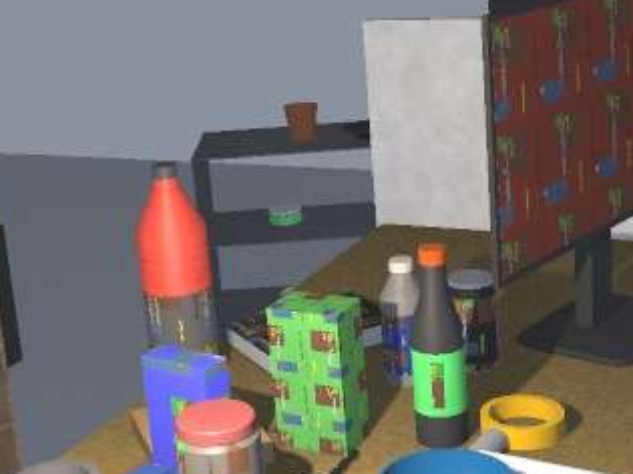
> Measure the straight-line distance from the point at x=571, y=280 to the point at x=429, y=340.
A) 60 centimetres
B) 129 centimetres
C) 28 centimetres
A
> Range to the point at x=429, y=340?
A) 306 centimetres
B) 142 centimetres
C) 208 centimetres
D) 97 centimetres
B
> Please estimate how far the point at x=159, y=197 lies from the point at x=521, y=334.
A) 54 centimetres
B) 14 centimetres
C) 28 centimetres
A
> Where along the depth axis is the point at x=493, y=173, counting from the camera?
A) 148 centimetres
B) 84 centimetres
A
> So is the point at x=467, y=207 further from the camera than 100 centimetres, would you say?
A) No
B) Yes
B
